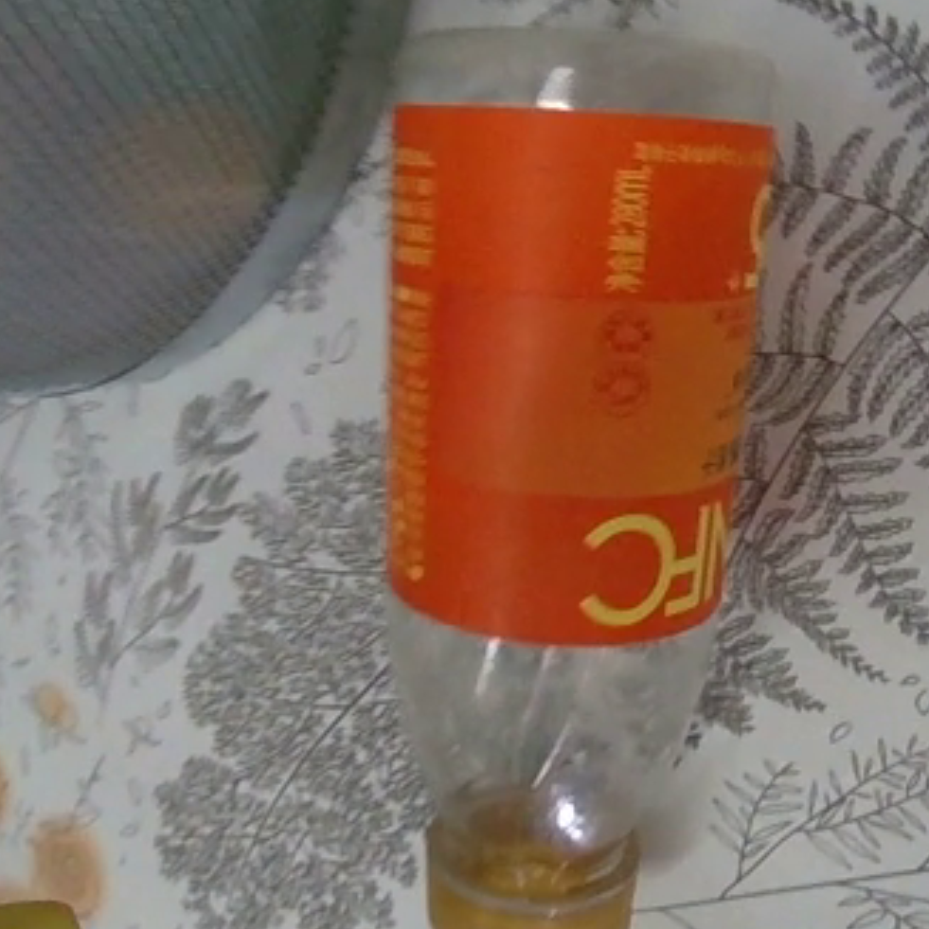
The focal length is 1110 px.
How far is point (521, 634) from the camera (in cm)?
16.6
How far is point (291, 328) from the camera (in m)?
0.25
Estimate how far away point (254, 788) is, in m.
0.28
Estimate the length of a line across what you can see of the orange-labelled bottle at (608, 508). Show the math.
Actual size ≈ 5.4 cm
Endpoints: (387, 494), (730, 517)
Size in the image = sqrt((730 - 387)^2 + (517 - 494)^2) = 344 px
